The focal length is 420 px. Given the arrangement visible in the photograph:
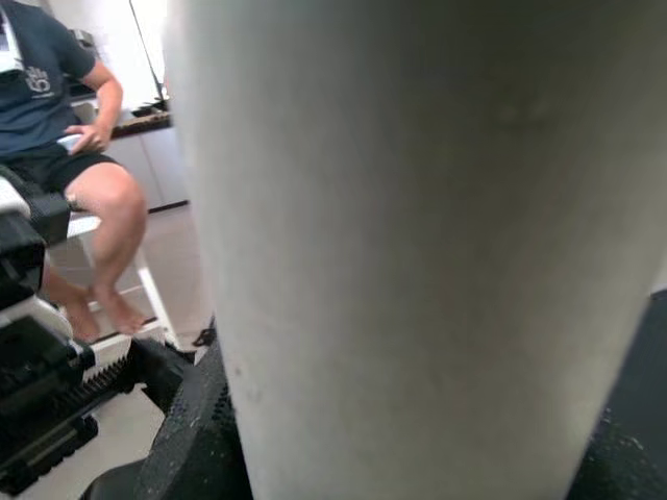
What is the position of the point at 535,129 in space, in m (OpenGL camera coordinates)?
(0.018, 0.011, -0.038)

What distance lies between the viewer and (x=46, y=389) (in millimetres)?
159

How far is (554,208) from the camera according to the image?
0.136 ft

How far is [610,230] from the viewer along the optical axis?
4.4cm

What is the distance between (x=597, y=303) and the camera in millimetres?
48

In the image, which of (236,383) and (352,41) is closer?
(352,41)

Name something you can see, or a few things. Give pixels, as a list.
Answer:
- seated person (73, 124)

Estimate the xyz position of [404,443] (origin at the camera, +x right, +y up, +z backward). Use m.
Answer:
(0.009, -0.025, -0.055)

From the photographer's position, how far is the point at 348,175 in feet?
0.136

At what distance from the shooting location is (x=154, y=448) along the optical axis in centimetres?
6.2

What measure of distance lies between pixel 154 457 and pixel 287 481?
1.9 centimetres

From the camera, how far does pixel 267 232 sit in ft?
0.156

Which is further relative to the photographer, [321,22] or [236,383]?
[236,383]

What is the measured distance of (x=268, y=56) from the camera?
4.0 cm

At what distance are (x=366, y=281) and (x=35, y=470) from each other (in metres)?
0.173

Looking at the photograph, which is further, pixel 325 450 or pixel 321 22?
pixel 325 450

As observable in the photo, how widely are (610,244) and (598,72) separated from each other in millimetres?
18
